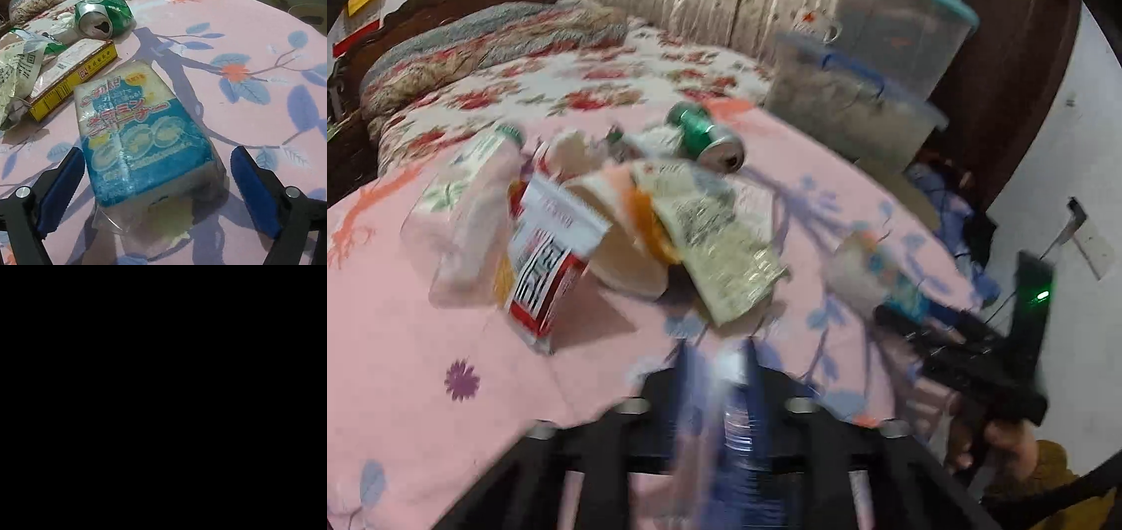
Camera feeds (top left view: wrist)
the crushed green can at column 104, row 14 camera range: 23.1 centimeters.
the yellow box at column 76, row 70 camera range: 19.0 centimeters.
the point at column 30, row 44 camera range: 18.7 centimeters.
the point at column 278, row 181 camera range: 8.3 centimeters.
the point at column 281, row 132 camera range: 12.9 centimeters.
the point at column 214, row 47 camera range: 20.7 centimeters.
